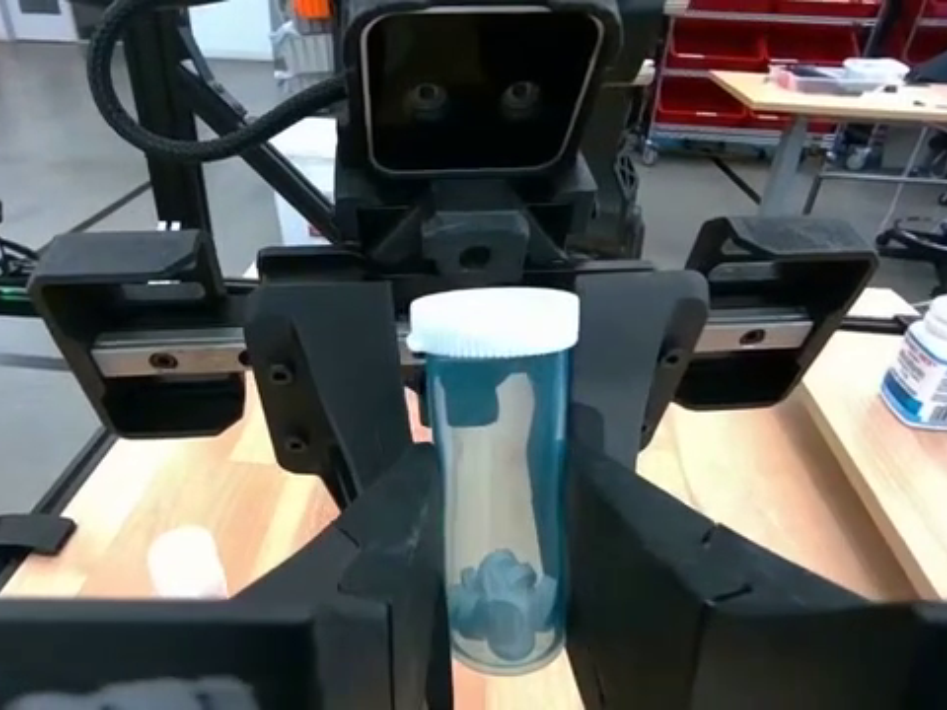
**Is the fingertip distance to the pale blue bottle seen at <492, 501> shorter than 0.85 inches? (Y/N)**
Y

